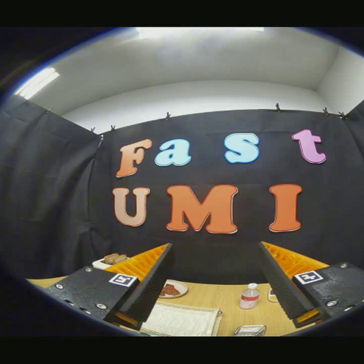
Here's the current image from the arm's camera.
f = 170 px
- the spot at pixel (185, 281) camera range (millimetres): 737
- the bench at (231, 303) depth value (millimetres): 479
- camera depth of the bottle at (249, 296) (millimetres): 405
